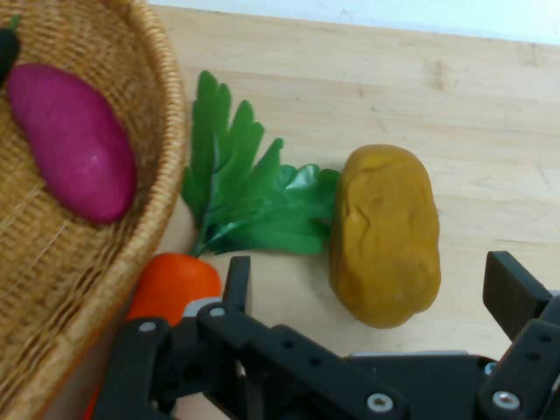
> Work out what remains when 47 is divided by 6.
The remainder is 5.
> depth of the spot at pixel x=483, y=156
Give it in centimetres. A rough figure will do.
32 cm
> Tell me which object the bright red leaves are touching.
The leaves are green, not red.
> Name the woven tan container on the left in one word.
Basket
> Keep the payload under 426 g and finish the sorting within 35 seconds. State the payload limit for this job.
under 426 g
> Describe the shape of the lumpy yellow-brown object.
a rounded oblong
